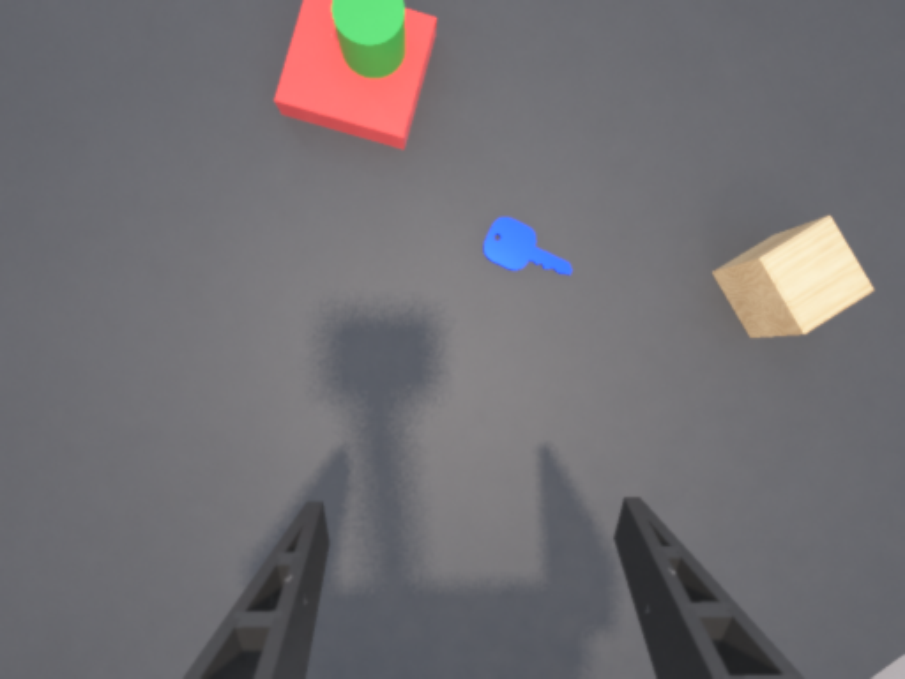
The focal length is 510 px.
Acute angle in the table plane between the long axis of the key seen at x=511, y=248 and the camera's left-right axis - 25°
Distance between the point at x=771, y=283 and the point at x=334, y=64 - 24.3 centimetres
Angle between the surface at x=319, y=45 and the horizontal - 0°
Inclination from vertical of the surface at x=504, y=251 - 89°
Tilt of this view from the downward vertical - 5°
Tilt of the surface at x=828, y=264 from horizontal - 0°
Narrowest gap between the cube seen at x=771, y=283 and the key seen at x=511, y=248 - 8.0 centimetres
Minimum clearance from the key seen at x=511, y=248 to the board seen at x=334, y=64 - 6.3 centimetres
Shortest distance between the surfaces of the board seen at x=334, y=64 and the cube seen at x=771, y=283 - 18.3 centimetres
